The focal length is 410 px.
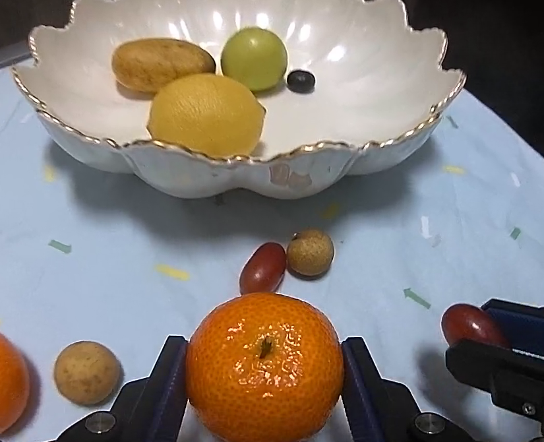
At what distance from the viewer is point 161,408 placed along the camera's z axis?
82mm

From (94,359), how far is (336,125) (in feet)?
0.67

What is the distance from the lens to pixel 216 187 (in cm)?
17.6

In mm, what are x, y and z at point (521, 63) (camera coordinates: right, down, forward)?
(401, -260, 530)

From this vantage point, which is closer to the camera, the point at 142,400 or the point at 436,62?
the point at 142,400

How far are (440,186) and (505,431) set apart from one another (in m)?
0.15

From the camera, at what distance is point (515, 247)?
0.21m

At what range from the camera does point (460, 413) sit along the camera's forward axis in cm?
14.9

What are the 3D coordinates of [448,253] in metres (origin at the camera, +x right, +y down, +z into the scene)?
(0.097, 0.017, 0.207)

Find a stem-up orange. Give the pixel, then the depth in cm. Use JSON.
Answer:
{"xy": [266, 370], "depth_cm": 9.5}

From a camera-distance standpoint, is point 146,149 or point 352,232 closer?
point 146,149

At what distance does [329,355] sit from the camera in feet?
0.34

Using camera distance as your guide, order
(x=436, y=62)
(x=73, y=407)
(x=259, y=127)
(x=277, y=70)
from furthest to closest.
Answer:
(x=277, y=70) → (x=436, y=62) → (x=259, y=127) → (x=73, y=407)

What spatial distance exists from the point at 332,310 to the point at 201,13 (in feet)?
0.92

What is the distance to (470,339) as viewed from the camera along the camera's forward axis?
129 millimetres

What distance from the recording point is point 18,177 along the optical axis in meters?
0.22

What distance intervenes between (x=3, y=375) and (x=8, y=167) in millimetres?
161

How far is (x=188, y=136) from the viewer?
0.622 ft
